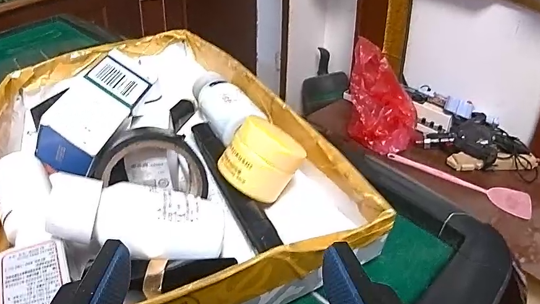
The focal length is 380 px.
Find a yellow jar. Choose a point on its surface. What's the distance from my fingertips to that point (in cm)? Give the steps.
Where the fingertips would meet: at (227, 261), depth ≈ 12.9 cm
Yellow jar: at (261, 158), depth ≈ 20.1 cm
Ahead = object depth - fingertip depth = 20.1 - 12.9 = 7.2 cm
Right of the fingertips ≈ 1.9 cm
Down from the fingertips ≈ -3.5 cm
Straight-line distance = sqrt(ahead^2 + right^2 + down^2) = sqrt(7.2^2 + 1.9^2 + (-3.5)^2) = 8.2 cm
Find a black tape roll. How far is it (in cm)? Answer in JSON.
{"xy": [107, 163], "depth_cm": 18.1}
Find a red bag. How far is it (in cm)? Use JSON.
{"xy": [382, 124], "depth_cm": 98.6}
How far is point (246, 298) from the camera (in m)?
0.15
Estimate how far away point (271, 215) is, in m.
0.21
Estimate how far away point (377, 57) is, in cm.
94.8
